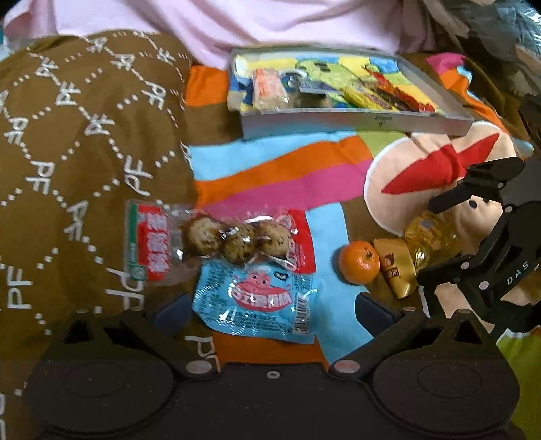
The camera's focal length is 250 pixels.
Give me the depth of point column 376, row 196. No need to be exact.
Close to 0.24 metres.
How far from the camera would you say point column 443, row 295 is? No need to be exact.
0.19 metres or so.
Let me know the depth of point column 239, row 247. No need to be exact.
Close to 0.18 metres.
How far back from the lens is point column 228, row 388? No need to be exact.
0.05 metres, roughly.
